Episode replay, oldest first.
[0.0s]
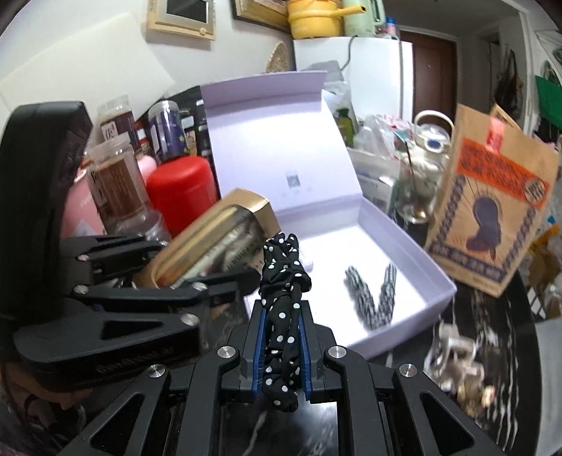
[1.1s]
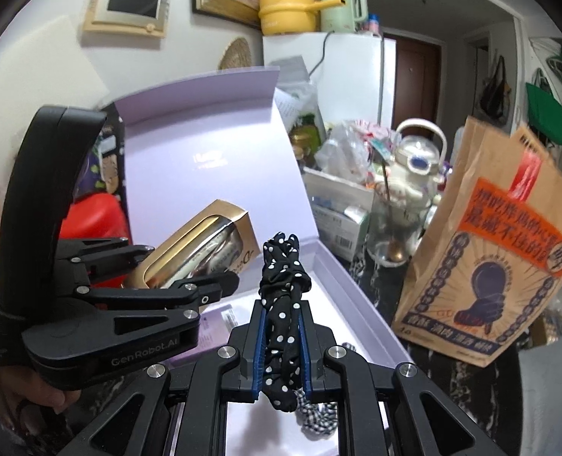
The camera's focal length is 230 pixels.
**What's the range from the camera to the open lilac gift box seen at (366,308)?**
Roughly 20.9cm

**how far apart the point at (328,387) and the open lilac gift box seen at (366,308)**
Roughly 16.5cm

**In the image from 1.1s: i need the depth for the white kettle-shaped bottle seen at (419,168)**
Roughly 31.1cm

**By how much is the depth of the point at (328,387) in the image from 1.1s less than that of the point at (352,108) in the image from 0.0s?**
48.7cm

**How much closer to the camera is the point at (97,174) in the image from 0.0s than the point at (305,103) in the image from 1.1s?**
21.2cm

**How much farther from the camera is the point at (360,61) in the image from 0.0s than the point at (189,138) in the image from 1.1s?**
46.2cm

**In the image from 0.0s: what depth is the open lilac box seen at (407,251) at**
Roughly 27.8cm

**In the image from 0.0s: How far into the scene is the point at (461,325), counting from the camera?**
Roughly 21.0cm

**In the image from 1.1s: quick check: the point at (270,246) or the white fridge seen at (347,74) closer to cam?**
The point at (270,246)

